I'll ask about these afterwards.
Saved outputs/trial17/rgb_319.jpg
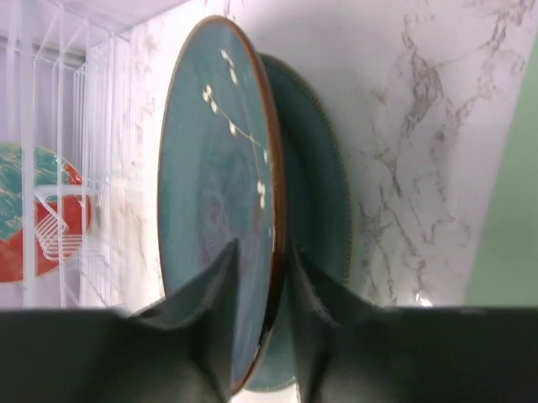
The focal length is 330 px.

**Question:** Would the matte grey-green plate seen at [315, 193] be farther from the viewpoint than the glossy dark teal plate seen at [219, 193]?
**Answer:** Nope.

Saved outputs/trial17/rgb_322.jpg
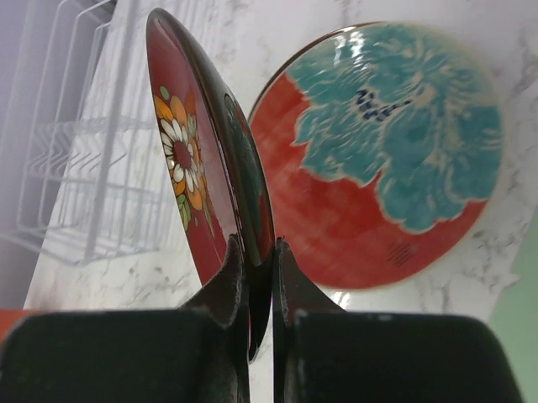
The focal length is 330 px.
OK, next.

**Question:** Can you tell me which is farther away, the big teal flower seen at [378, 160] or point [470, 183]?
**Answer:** The big teal flower seen at [378, 160].

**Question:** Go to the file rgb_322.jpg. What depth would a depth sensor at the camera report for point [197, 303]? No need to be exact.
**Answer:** Approximately 8 centimetres.

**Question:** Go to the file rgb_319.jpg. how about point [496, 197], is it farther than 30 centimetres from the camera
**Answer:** Nope.

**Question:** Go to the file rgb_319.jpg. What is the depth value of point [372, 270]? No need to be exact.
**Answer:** Approximately 16 centimetres.

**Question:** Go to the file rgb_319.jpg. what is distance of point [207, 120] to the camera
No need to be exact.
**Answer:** Approximately 23 centimetres.

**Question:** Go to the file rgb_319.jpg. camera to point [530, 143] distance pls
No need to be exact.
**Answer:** Approximately 11 centimetres.

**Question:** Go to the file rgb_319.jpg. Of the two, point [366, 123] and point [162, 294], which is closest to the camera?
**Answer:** Point [366, 123].

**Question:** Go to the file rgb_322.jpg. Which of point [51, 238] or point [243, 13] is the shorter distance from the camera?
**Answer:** Point [243, 13].

